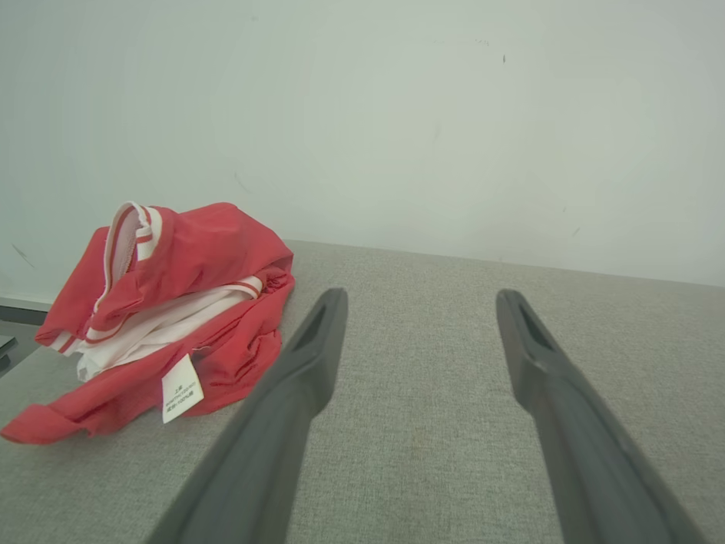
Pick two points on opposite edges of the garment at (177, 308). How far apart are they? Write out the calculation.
Real size ≈ 18.3 cm
Edges: (105, 432), (236, 208)
Size in pixels = sqrt((236 - 105)^2 + (432 - 208)^2) = 259 px
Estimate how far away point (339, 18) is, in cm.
51.7
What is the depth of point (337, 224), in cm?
65.6
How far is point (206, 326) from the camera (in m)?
0.258
